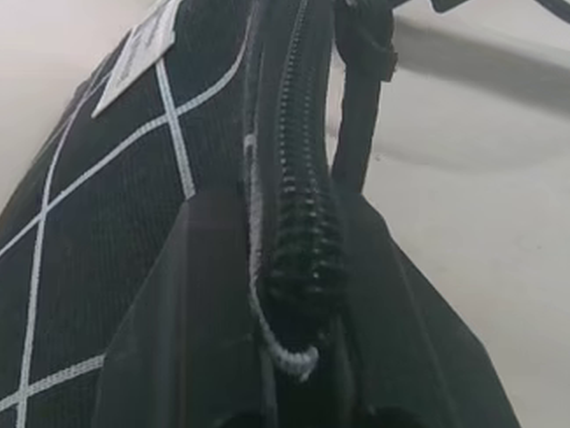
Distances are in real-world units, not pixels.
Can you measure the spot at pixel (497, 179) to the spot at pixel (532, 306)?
approximately 0.069 m
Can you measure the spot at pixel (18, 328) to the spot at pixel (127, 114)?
approximately 0.047 m
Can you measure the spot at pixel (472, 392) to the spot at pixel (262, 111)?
approximately 0.041 m
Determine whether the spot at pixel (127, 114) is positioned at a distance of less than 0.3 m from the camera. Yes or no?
yes
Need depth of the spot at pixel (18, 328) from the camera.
approximately 0.122 m
